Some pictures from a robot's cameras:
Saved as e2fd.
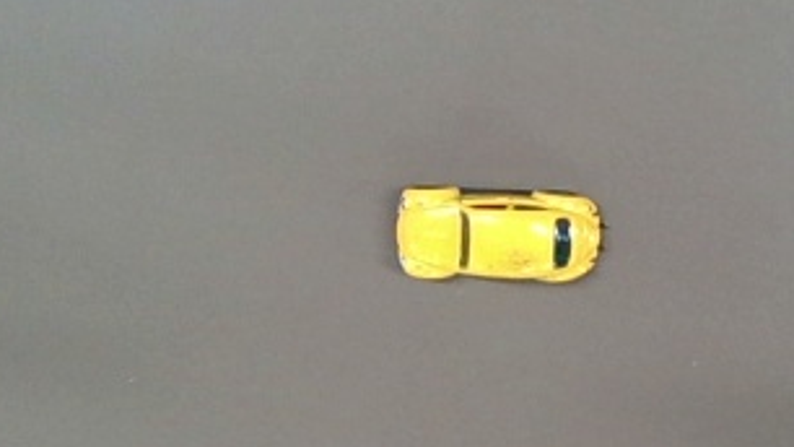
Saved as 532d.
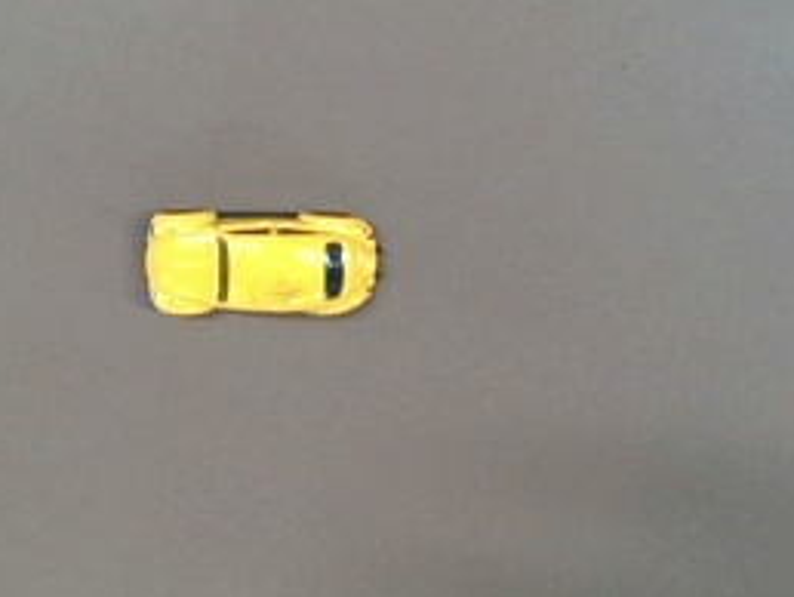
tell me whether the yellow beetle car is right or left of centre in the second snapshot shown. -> left
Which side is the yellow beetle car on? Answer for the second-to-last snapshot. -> right
